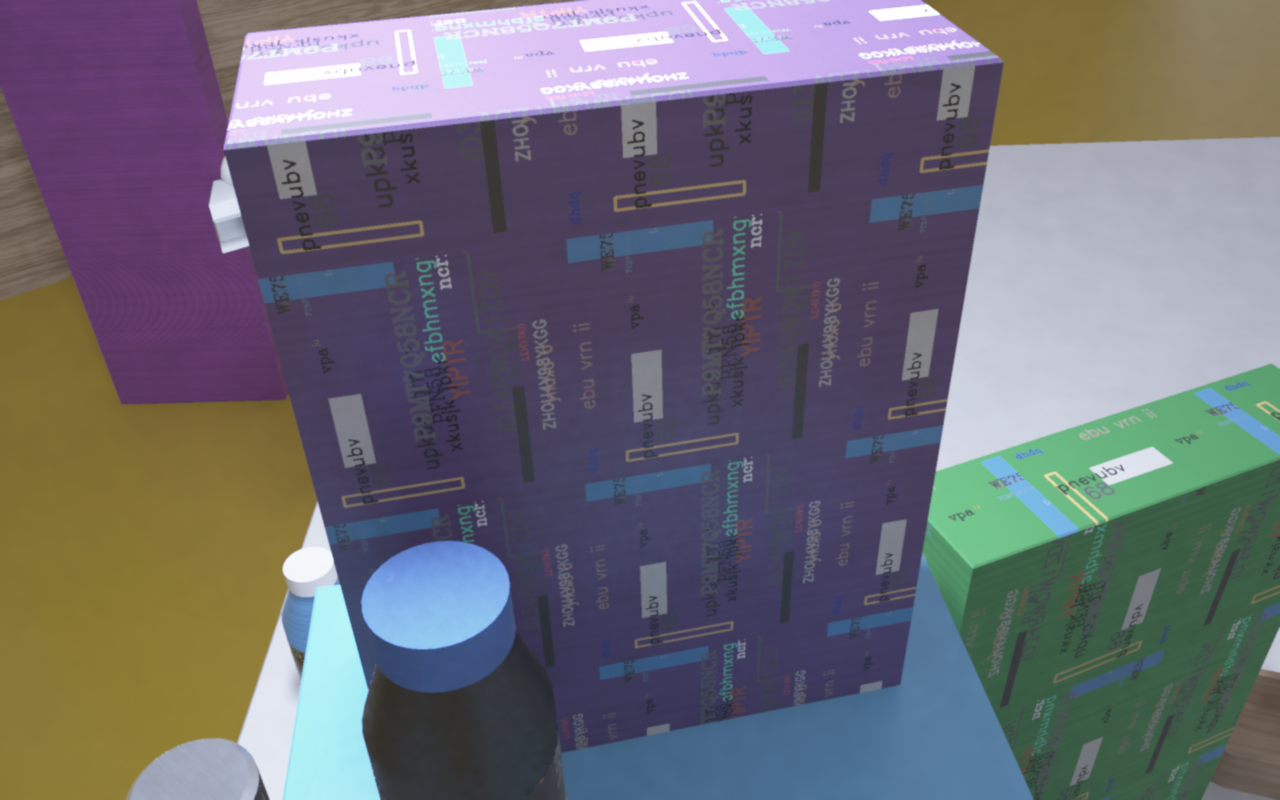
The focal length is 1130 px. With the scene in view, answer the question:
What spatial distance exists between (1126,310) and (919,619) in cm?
86.5

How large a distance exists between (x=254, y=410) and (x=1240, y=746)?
173.2 cm

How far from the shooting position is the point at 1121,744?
0.589 m

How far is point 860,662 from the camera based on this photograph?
0.344 metres

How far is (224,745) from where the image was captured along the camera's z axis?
23.42 inches

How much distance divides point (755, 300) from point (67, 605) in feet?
5.571

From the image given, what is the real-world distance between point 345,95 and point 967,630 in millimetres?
346

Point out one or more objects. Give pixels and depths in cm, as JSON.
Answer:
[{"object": "bottle", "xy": [455, 683], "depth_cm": 22.5}]

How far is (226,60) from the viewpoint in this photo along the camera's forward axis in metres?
2.459

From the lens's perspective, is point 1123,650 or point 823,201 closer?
point 823,201

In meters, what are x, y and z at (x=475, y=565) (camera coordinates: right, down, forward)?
(-0.034, 0.035, 0.236)

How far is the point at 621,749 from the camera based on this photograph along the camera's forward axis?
340 mm

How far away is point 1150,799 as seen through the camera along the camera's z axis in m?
0.645

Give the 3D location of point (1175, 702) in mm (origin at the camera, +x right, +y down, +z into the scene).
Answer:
(278, 157, 586)

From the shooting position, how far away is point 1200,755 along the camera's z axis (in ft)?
2.094

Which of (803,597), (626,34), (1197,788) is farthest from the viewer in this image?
(1197,788)

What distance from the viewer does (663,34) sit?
0.254 metres

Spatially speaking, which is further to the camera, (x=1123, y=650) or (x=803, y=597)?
(x=1123, y=650)
